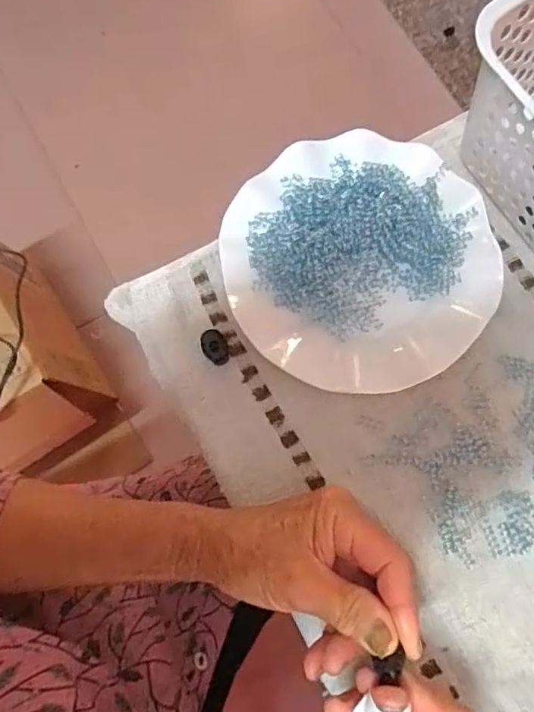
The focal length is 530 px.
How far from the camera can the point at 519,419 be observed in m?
0.344

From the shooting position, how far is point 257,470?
35.8 centimetres

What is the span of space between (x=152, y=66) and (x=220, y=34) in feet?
0.668

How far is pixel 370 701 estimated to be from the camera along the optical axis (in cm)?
26.4

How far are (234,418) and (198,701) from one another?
0.209m

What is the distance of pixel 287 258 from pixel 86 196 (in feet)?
4.878

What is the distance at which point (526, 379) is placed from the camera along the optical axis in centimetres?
34.8

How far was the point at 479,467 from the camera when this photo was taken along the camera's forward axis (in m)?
0.339

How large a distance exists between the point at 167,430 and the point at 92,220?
1081 millimetres

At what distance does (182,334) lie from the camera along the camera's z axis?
0.379 meters

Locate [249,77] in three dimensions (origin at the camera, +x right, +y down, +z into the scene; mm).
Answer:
(-40, -783, 1505)

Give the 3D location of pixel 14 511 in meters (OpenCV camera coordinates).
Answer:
(-0.150, 0.094, 0.347)

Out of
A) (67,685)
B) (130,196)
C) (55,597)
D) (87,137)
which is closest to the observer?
(67,685)

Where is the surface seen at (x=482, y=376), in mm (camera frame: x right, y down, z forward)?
(149, 14, 352)

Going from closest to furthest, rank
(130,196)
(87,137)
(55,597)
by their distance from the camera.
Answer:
1. (55,597)
2. (87,137)
3. (130,196)

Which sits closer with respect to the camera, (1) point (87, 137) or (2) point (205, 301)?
(2) point (205, 301)

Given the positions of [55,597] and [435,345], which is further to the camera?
[55,597]

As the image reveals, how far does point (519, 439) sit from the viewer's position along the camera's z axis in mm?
341

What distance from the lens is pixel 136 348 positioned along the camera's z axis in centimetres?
90.1

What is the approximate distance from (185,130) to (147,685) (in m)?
1.551

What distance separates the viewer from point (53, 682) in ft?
1.019

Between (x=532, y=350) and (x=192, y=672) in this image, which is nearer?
(x=532, y=350)

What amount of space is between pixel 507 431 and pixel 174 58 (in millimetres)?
1450
